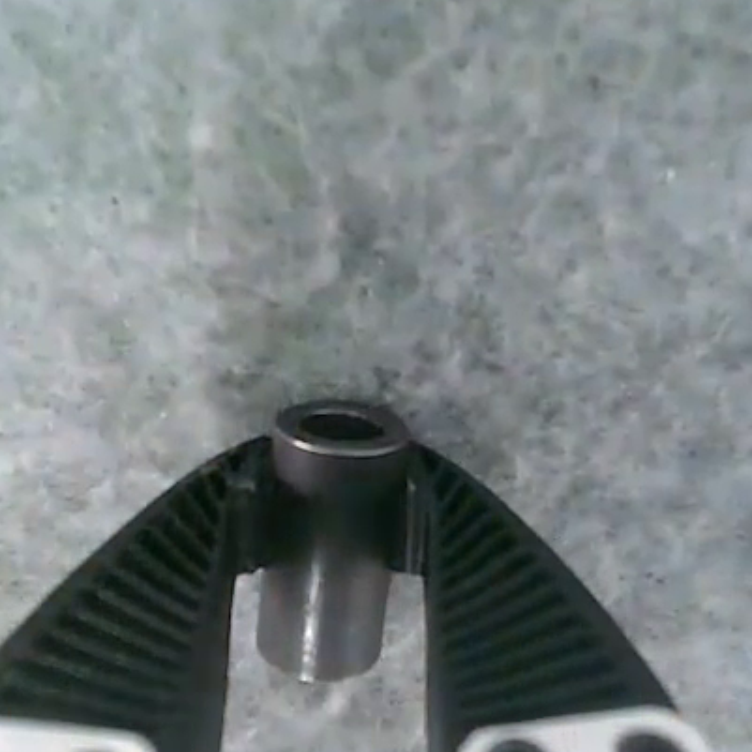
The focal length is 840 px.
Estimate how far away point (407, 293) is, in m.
0.116
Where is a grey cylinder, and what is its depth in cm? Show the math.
Position in the image: (340, 452)
Opposite edges: (322, 679), (344, 402)
Apparent size = sqrt((344 - 322)**2 + (679 - 402)**2) = 278 px
Physical size ~ 3.7 cm
Depth = focal length * physical size / apparent size = 840 * 3.7 / 278 = 11.2 cm
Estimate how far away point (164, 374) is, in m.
0.120
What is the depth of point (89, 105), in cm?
10.9
